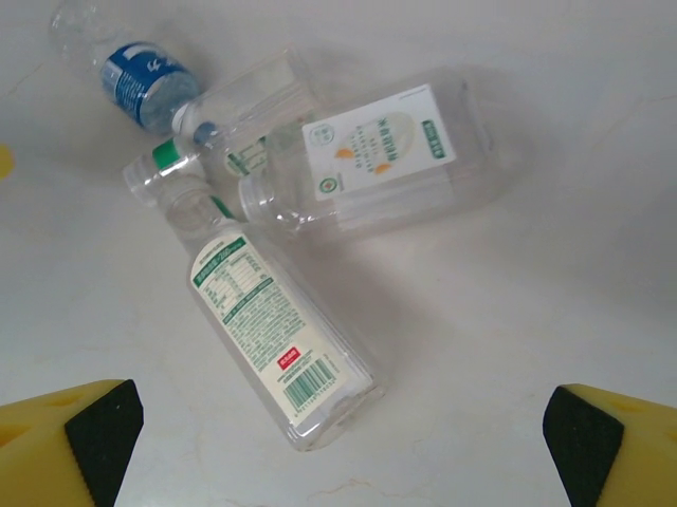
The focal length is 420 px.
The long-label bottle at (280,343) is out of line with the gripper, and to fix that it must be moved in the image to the right.
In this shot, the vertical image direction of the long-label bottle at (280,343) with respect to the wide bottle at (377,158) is down.
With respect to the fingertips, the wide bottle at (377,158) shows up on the right side of the frame.
